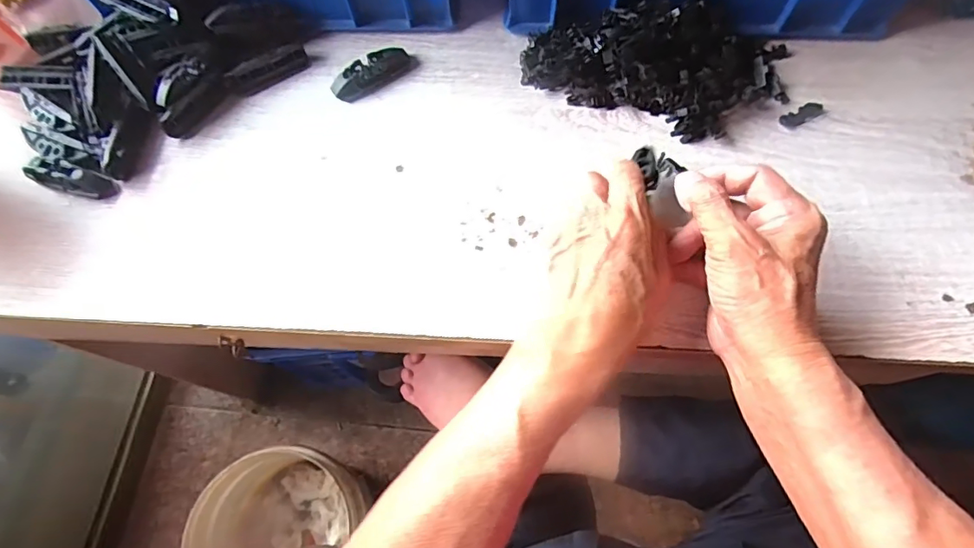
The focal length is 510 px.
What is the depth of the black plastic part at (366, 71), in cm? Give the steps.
Edges: (333, 93), (406, 52)
Real size ≈ 7.2 cm
Apparent size = √((406 - 333)² + (93 - 52)²) = 84 px
Depth = focal length · real size / apparent size = 510 · 7.2 / 84 = 43.7 cm
